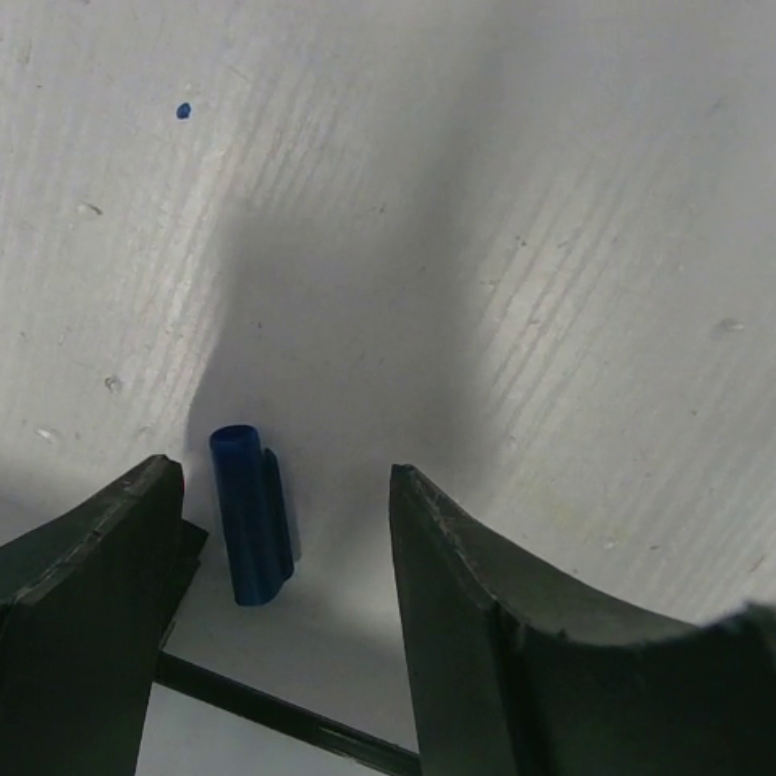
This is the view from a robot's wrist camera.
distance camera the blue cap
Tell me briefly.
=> Depth: 6 in.
